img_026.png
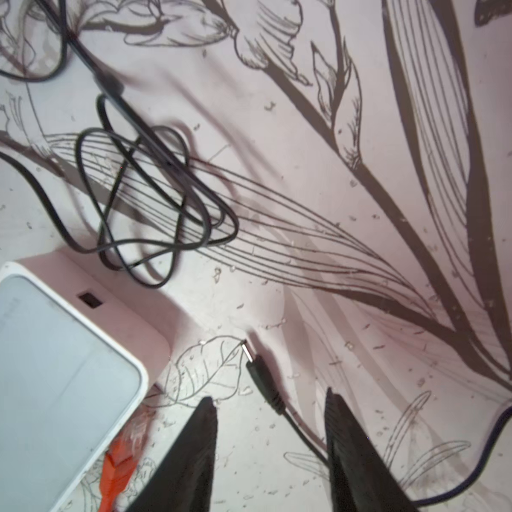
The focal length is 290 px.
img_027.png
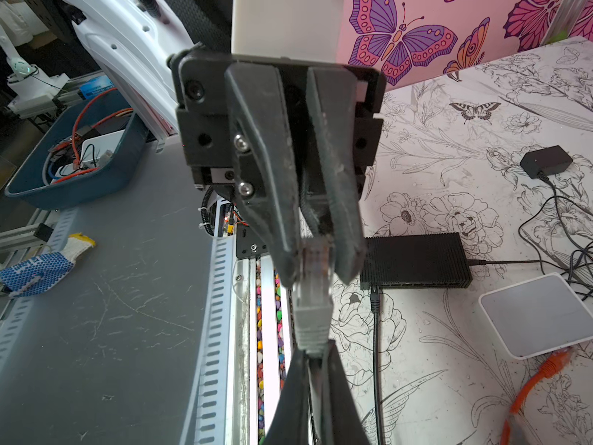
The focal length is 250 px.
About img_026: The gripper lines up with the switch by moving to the left.
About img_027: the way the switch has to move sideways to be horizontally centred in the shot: left.
